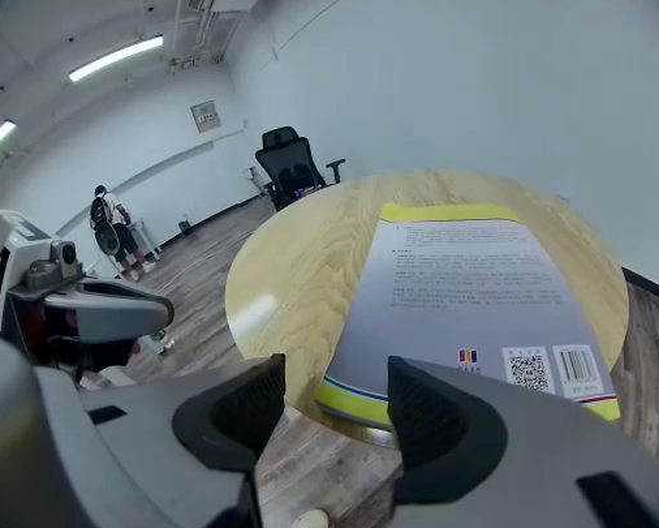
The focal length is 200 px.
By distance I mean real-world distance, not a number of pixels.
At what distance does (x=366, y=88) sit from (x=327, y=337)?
207.9 cm

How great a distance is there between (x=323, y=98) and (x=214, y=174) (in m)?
2.762

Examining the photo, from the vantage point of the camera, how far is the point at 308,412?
4.19 inches

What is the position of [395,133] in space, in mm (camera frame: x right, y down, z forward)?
(570, -1144, 1490)

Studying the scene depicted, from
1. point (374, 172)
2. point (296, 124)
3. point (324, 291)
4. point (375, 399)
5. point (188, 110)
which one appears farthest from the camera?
point (188, 110)

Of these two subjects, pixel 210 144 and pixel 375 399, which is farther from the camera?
pixel 210 144

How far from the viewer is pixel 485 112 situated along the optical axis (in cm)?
89.0

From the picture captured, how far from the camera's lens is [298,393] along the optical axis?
118 millimetres

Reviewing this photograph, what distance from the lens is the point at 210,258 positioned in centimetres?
219.3

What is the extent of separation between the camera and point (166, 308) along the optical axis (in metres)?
0.132

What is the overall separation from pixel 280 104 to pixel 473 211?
317.7 centimetres

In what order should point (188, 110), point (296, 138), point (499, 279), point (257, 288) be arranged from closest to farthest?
point (499, 279) < point (257, 288) < point (296, 138) < point (188, 110)

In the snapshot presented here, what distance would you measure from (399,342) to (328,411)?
0.061 m

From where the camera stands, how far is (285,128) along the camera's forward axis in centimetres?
163.3

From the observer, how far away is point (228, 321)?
19.4 cm

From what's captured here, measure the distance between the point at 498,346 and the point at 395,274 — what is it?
0.098 metres

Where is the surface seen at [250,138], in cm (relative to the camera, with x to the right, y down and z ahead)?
(-163.9, -258.3, 353.3)

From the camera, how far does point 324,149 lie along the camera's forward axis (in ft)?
7.362

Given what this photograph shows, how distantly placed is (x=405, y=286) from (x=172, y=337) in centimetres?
176.8

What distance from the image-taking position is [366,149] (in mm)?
1812

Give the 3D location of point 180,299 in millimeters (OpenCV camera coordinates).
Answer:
(-1449, 339, 1644)

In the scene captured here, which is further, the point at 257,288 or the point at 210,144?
the point at 210,144

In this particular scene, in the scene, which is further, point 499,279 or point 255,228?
point 255,228
